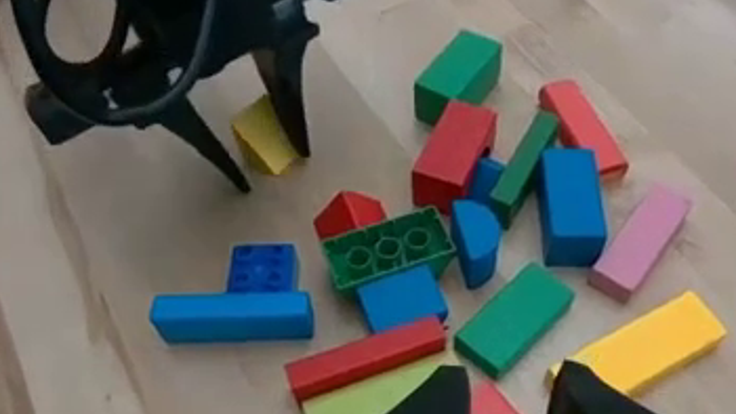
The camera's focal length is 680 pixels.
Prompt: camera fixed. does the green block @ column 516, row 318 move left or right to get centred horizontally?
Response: Left

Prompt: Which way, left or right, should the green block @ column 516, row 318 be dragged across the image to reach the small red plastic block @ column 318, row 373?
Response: Left

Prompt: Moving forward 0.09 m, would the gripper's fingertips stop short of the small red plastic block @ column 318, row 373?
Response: Yes

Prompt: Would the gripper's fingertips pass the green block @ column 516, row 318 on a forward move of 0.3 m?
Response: Yes

